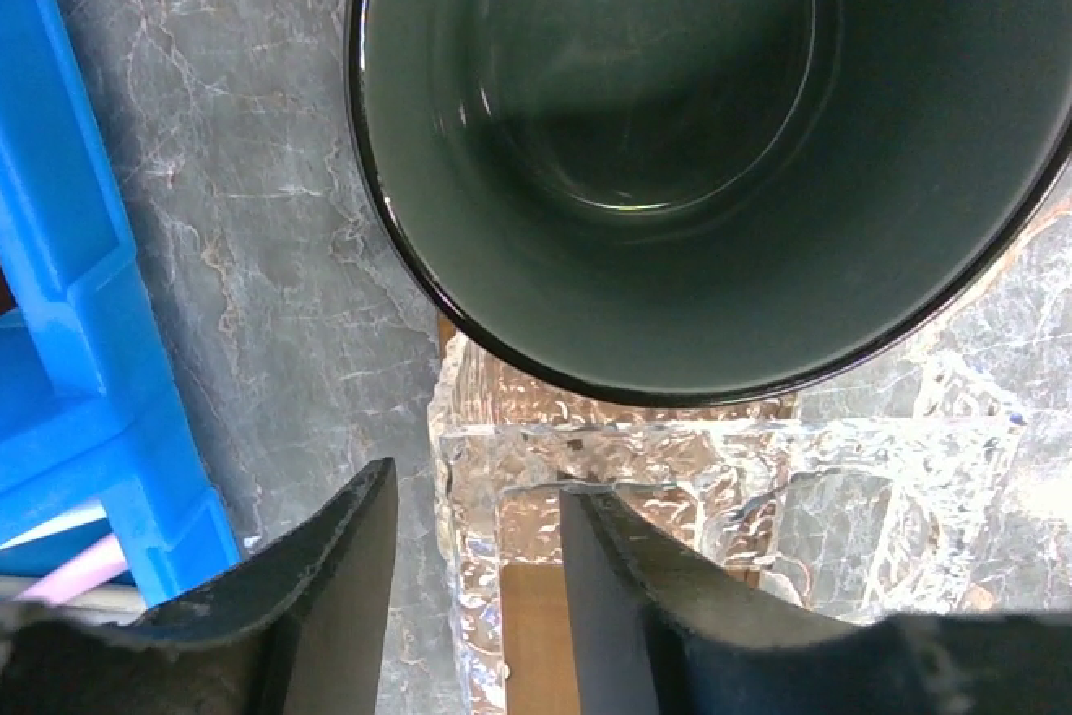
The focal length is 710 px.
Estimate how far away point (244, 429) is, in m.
0.251
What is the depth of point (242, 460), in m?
0.258
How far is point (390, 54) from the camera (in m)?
0.092
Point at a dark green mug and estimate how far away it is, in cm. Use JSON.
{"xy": [697, 181], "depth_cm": 17.0}
